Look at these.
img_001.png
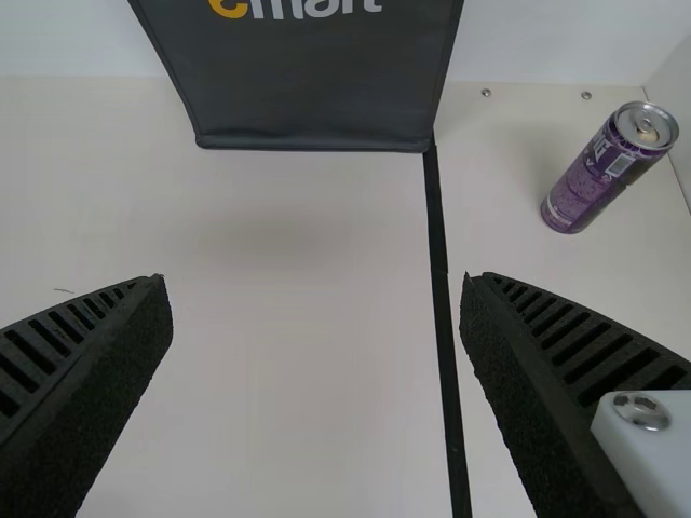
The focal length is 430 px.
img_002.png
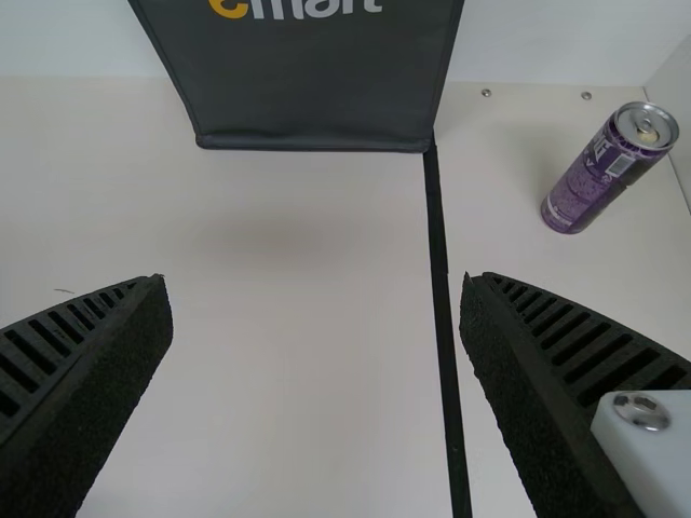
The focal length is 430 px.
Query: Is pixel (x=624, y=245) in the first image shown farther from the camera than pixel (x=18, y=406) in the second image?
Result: Yes.
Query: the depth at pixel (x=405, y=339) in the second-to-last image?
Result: 43.9 centimetres.
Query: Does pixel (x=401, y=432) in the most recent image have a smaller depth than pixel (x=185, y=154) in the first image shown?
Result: Yes.
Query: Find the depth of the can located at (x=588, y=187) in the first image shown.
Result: 42.1 centimetres.
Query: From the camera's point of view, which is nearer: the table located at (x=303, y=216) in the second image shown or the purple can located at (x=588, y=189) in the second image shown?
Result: The purple can.
